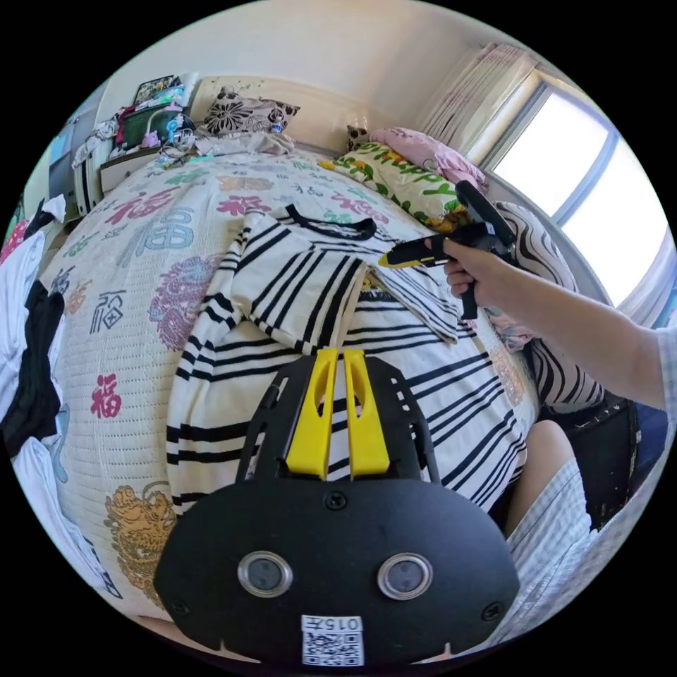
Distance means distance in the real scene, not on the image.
Let me check the distance from the spot at (202, 329) to the spot at (261, 299).

~9.0 cm

Let me check the distance from the spot at (505, 338) to the spot at (480, 409).

~42.0 cm

Let me check the distance from the spot at (446, 429) to the spot at (198, 258).

~47.7 cm

Report the depth difference of the spot at (198, 258) with respect to the spot at (202, 329).

~6.0 cm

Is the spot at (446, 429) more distant from the camera than 50 cm? Write 1 for yes and 0 for no.

0

Give the depth of the spot at (480, 409) relative to the camera.

~32.2 cm

Need the closer of the spot at (505, 338) and the spot at (261, 299) to the camera.

the spot at (261, 299)

Estimate the distance from the camera to the spot at (190, 277).

~23.2 cm

